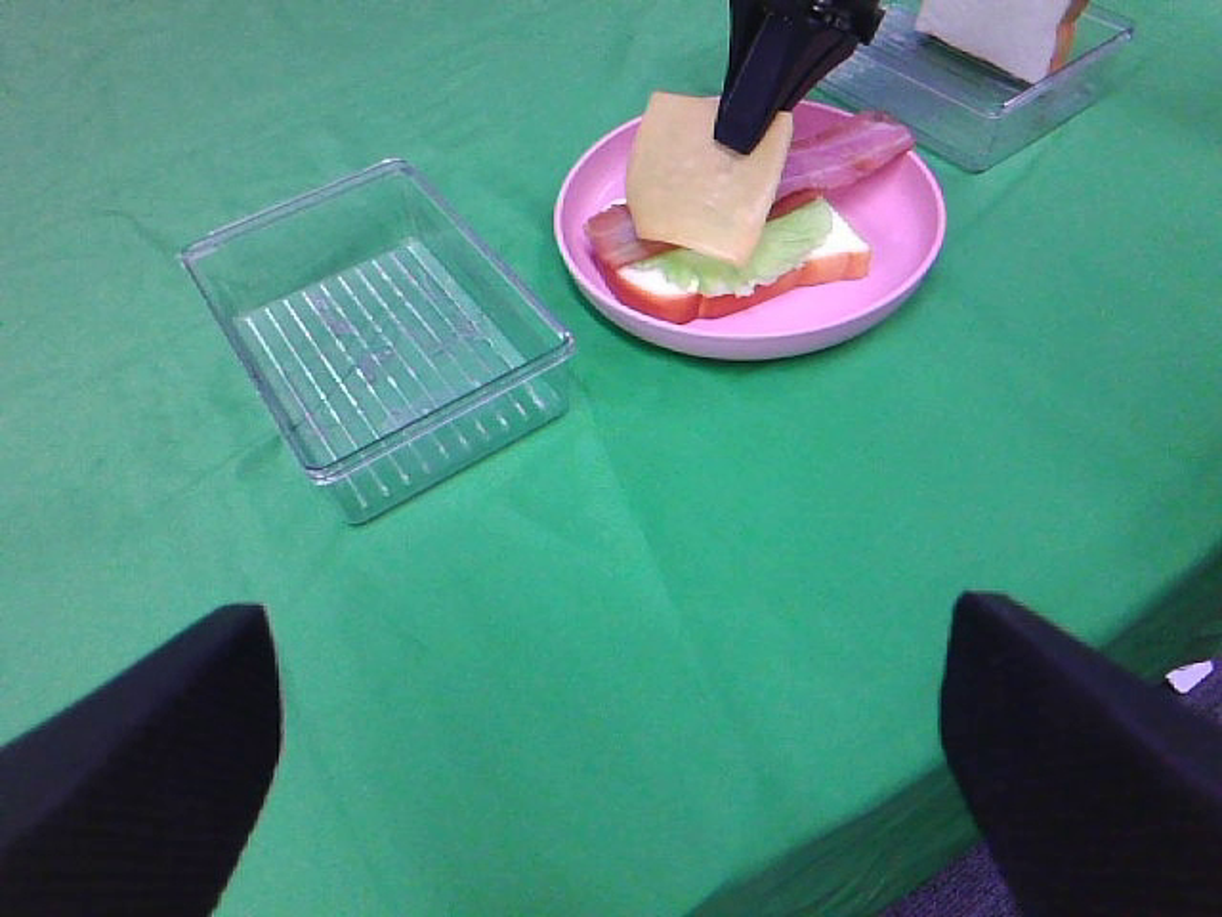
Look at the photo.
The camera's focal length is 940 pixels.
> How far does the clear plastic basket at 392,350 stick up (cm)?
4.9
